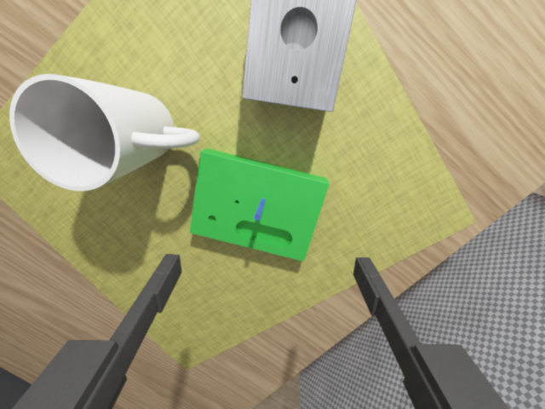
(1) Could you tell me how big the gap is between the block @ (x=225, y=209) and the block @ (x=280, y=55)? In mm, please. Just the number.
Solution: 56
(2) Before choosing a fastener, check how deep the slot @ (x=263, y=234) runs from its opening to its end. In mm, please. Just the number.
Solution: 11
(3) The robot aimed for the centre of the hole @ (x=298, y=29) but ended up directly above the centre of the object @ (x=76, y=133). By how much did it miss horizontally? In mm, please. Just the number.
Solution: 171
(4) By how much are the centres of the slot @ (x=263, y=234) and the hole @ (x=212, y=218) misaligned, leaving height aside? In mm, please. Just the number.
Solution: 57
